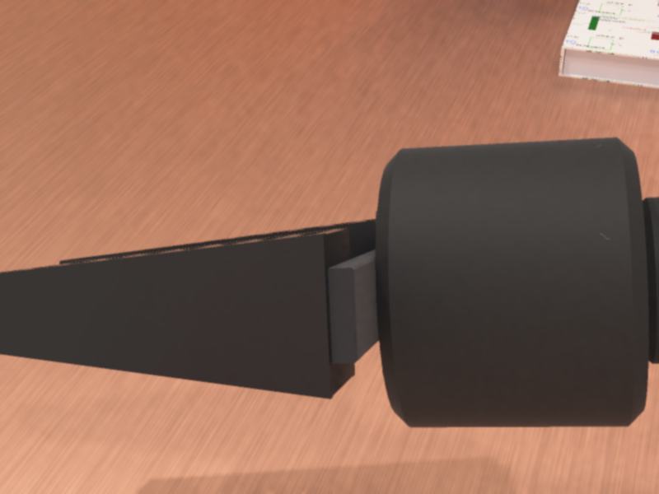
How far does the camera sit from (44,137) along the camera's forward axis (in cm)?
59.8

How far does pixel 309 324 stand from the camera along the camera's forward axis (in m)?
0.240

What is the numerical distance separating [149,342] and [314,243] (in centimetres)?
4.9

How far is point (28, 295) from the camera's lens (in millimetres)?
273

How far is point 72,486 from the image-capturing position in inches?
15.02

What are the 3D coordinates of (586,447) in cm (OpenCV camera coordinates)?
(9.2, 7.2, 39.8)

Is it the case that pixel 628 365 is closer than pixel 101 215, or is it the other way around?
pixel 628 365

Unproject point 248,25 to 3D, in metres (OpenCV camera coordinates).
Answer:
(-0.053, -0.145, 0.731)

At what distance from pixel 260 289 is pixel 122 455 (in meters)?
0.173

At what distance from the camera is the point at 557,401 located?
10.53 inches

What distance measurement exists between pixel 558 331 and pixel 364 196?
29.5 centimetres

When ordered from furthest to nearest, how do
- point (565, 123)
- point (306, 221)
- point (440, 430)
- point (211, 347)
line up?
point (565, 123) → point (306, 221) → point (440, 430) → point (211, 347)

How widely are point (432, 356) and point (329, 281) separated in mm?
40

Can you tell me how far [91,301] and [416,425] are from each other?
0.291 ft

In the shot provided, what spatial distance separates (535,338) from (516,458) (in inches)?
5.75

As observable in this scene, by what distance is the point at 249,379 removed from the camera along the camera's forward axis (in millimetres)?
248

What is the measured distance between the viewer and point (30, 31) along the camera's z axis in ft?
2.370

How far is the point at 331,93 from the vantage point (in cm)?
64.4

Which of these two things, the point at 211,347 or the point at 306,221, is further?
the point at 306,221

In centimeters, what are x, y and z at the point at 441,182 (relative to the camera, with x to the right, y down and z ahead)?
(2.7, -1.6, 27.1)

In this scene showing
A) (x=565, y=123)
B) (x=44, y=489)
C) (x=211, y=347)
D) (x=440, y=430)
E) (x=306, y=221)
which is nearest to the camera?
(x=211, y=347)

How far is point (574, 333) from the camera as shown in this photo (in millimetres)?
256
